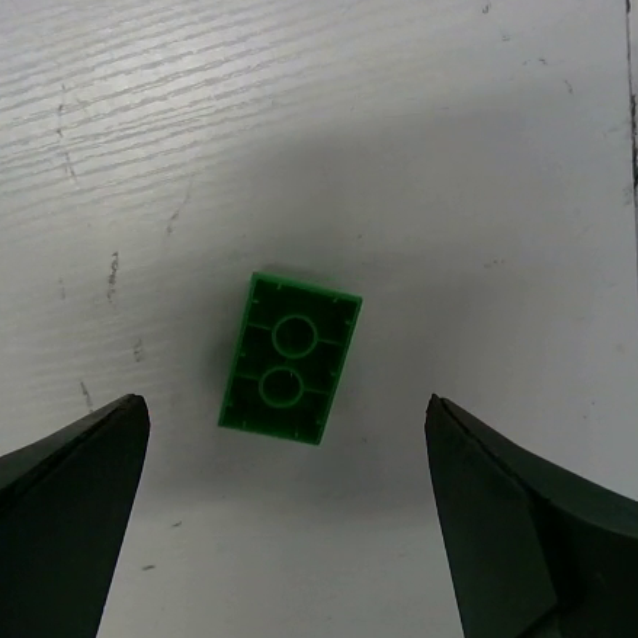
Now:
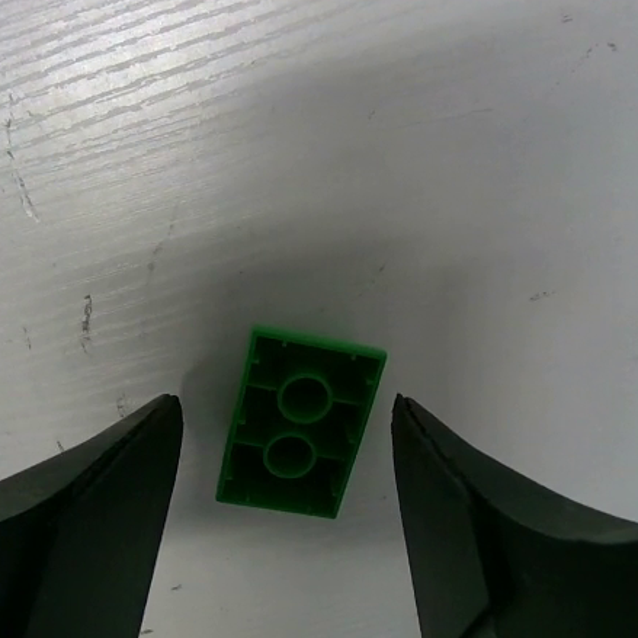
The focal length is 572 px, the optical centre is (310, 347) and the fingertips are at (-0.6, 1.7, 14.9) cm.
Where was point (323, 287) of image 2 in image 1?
[311, 247]
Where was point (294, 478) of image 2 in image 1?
[284, 408]
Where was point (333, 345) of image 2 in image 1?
[319, 289]
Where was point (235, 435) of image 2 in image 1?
[236, 367]
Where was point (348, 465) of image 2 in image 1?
[329, 398]
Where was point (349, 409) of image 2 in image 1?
[331, 347]
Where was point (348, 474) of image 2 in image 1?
[329, 406]
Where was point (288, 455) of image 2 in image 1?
[279, 387]
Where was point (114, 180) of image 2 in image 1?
[142, 157]
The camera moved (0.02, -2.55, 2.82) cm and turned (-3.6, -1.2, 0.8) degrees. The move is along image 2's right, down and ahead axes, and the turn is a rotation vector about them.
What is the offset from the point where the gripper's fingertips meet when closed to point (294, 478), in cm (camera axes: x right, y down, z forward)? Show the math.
In image 1: (284, 408)
Lens distortion: small
Without the rotation = (284, 408) rotated by (3.6, 1.2, -0.8) degrees = (297, 372)
Parallax in y = 372 - 478 = -106 px
Pixels from centre = 372 - 347 = 25 px
Depth = (focal length * move down - pixels from centre * move ahead) / parallax = (572 * (-2.55) - 25 * 2.82) / (-106) = (-1458.6 - 70.5) / (-106) = -1529.1 / (-106) = 14.4 cm
Right of the camera = (x - centre x) * depth / focal length = (294 - 310) * 14.4 / 572 = -0.4 cm
Down from the camera = (y - centre y) * depth / focal length = (478 - 347) * 14.4 / 572 = 3.3 cm
Offset = (right, down, depth) - fingertips = (-0.4, 3.3, 14.4) - (-0.6, 1.7, 14.9) = (0.2, 1.6, -0.5) cm
If I closed now, would that point be between the fingertips? yes
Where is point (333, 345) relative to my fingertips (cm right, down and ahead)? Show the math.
In image 1: (319, 289)
Lens distortion: small
Without the rotation = (319, 289) rotated by (3.6, 1.2, -0.8) degrees = (330, 252)
Parallax in y = 252 - 345 = -93 px
Pixels from centre = 252 - 347 = -95 px
Depth = (focal length * move down - pixels from centre * move ahead) / parallax = (572 * (-2.55) - (-95) * 2.82) / (-93) = (-1458.6 - (-267.9)) / (-93) = -1190.7 / (-93) = 12.8 cm
Right of the camera = (x - centre x) * depth / focal length = (333 - 310) * 12.8 / 572 = 0.5 cm
Down from the camera = (y - centre y) * depth / focal length = (345 - 347) * 12.8 / 572 = 0.0 cm
Offset = (right, down, depth) - fingertips = (0.5, 0.0, 12.8) - (-0.6, 1.7, 14.9) = (1.1, -1.7, -2.1) cm
If I closed now, would that point be between the fingertips? no
